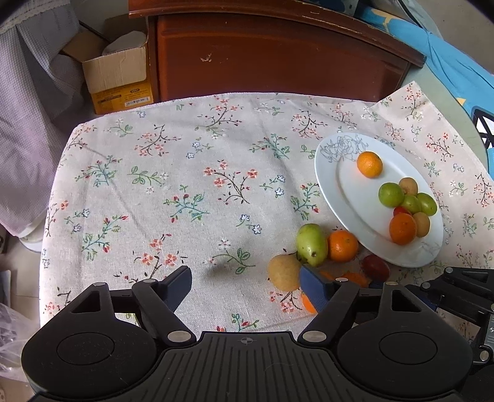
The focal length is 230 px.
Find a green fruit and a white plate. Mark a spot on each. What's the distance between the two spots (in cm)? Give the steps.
Green fruit: at (311, 240), depth: about 17.9 cm
White plate: at (350, 194), depth: about 23.6 cm
Offset across the image: about 7.6 cm
Depth offset = 23.6 - 17.9 = 5.7 cm
Straight-line distance = sqrt(offset across the image^2 + depth offset^2) = sqrt(7.6^2 + 5.7^2) = 9.5 cm
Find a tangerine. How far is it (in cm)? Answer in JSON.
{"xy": [369, 164], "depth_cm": 24.1}
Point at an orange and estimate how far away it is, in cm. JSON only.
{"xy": [402, 225], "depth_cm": 19.5}
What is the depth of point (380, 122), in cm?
34.0
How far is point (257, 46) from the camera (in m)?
0.24
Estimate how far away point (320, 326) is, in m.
0.07
